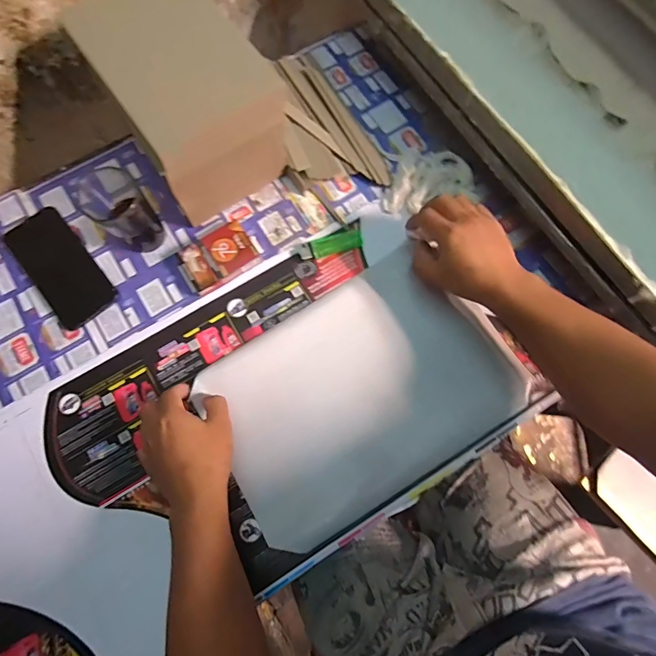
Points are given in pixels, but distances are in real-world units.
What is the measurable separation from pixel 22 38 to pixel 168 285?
34.1 cm

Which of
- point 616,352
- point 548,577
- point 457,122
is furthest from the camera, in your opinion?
point 457,122

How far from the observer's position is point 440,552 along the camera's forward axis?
1.609 ft

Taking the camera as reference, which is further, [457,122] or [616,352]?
[457,122]

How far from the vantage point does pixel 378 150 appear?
546 millimetres

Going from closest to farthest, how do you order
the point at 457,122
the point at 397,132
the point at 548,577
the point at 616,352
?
the point at 616,352, the point at 548,577, the point at 457,122, the point at 397,132

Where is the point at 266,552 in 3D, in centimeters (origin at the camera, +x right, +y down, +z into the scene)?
(-6.6, 24.1, 42.8)

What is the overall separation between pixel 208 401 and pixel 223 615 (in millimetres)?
190

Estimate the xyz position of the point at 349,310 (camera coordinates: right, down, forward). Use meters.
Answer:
(0.026, -0.022, 0.488)

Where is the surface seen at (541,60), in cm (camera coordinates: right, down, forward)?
(24.4, -30.4, 45.3)

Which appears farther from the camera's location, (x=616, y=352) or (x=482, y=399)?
(x=482, y=399)

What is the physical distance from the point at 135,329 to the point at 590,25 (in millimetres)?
593

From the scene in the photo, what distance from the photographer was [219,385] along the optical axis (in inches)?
18.01

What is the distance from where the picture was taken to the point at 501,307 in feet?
1.33

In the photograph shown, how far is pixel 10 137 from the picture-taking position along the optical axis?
0.56 metres

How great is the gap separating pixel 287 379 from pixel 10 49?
52.3cm

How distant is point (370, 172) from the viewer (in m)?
0.53

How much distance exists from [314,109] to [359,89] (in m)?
0.08

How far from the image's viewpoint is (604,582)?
0.41 meters

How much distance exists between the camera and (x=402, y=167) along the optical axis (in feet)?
1.70

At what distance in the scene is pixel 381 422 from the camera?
47.5 centimetres

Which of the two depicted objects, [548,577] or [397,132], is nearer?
[548,577]

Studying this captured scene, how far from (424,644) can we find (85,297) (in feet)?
1.81
